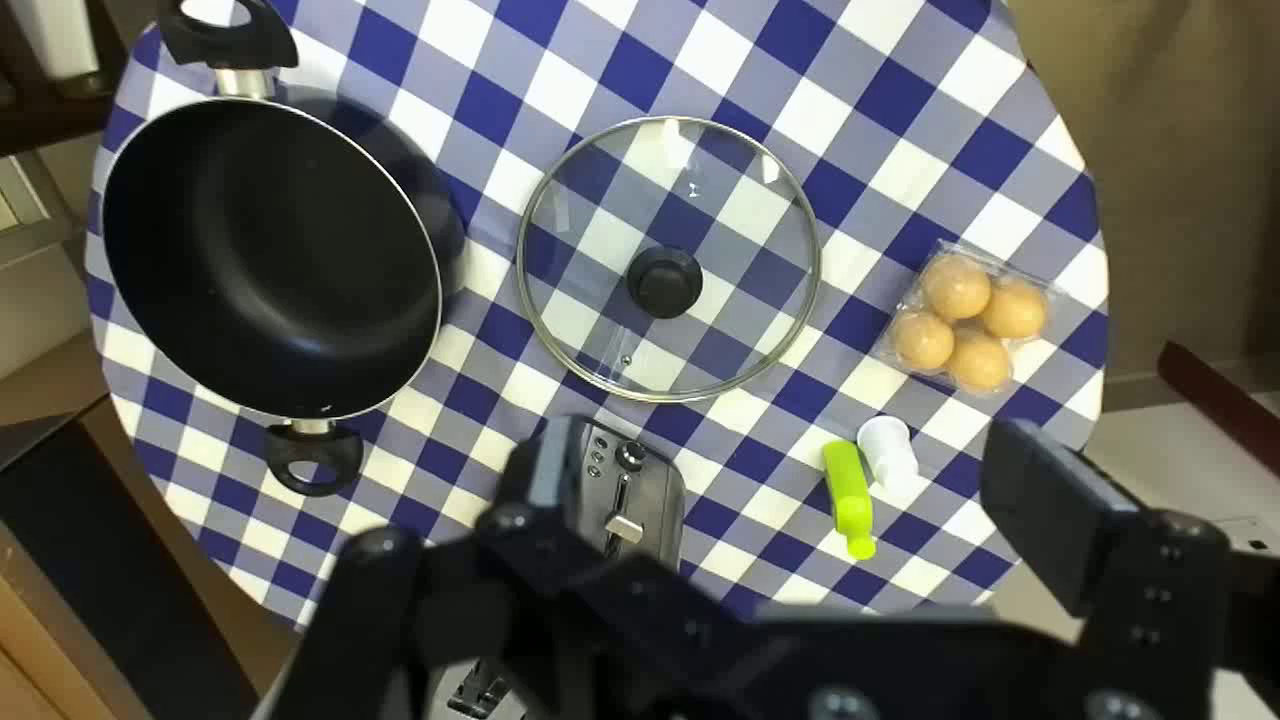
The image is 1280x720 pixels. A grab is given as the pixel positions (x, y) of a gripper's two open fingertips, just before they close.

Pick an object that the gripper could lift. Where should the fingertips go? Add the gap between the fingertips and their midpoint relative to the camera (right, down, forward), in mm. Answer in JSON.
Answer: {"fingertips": [[823, 522], [884, 507]], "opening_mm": 50, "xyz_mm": [176, 126, 605]}

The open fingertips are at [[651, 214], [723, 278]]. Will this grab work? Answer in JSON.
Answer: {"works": false, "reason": "slips"}

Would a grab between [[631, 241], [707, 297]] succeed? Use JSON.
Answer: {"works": true}

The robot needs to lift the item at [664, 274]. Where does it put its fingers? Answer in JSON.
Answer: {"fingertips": [[615, 269], [713, 284]]}

